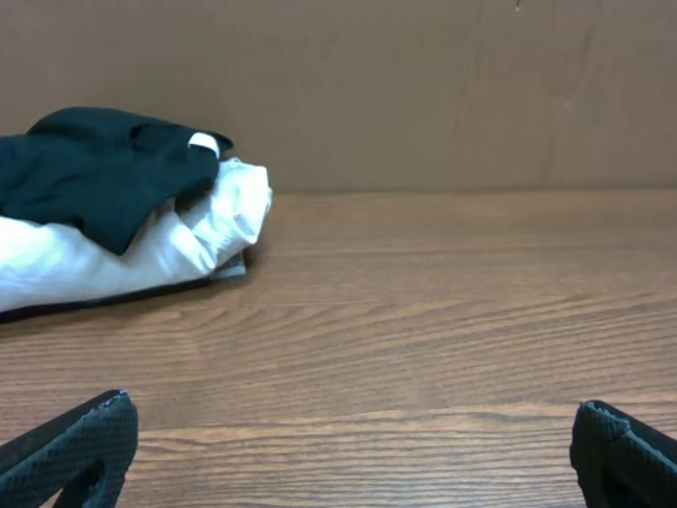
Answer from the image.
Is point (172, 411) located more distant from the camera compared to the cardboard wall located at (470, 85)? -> No.
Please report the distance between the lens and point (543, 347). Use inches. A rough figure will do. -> 14in.
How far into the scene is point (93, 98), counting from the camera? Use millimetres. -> 535mm.
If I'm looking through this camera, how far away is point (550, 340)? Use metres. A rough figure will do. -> 0.37m.
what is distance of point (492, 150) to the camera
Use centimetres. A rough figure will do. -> 61cm.
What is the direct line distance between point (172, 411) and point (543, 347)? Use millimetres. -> 280mm.
